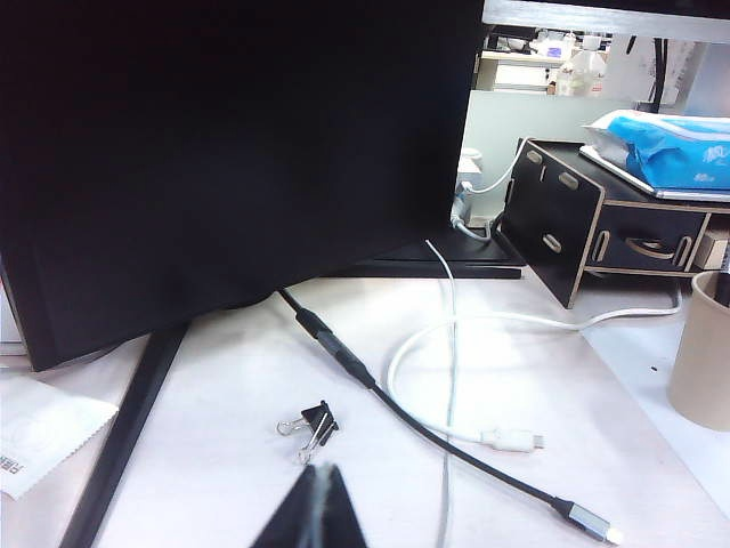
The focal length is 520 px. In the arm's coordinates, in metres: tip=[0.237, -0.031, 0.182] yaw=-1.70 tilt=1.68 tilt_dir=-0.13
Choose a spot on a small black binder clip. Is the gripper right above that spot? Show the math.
Small black binder clip: at (321, 421)
Where the gripper would land: below the image
Error right in the image ~ -0.013 m
Error up in the image ~ 0.183 m
Image right, in the arm's axes = (cos(yaw), sin(yaw)) = (cos(-1.70), sin(-1.70)) = (-0.129, -0.992)
Image up, in the arm's axes = (-sin(yaw), cos(yaw)) = (0.992, -0.129)
Move = error right * image right + error up * image up = -0.013 * (-0.129, -0.992) + 0.183 * (0.992, -0.129) = (0.183, -0.011) m
Goal = tip + move = (0.237, -0.031) + (0.183, -0.011) = (0.420, -0.042) m
Length of the move = sqrt(0.183**2 + (-0.011)**2) = 0.183 m
Lined up (within 0.02 m)? 0.183 >= 0.02, so no
